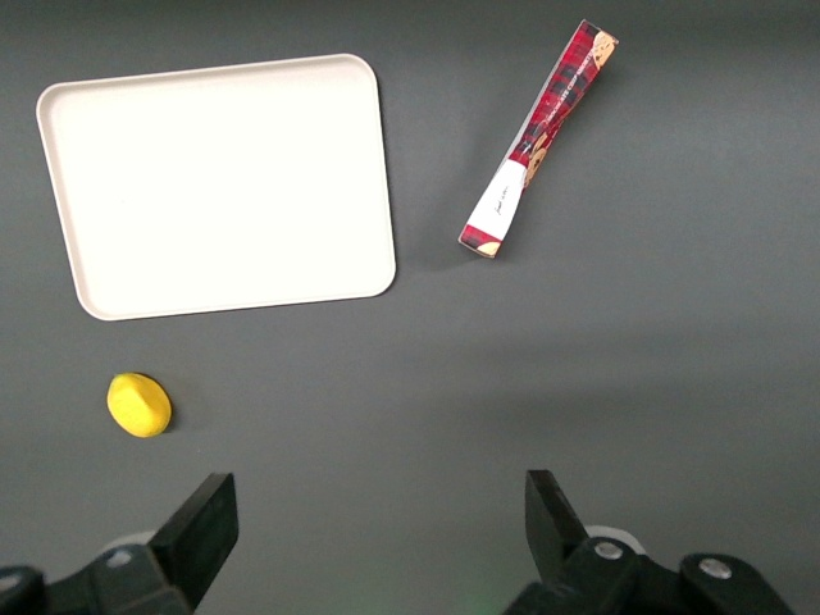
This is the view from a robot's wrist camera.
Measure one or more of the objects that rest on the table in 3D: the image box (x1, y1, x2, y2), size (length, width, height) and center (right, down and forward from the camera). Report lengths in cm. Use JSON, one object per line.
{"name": "yellow lemon", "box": [106, 373, 172, 438], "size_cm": [8.3, 5.9, 3.3], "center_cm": [-33.0, 11.6, 61.0]}

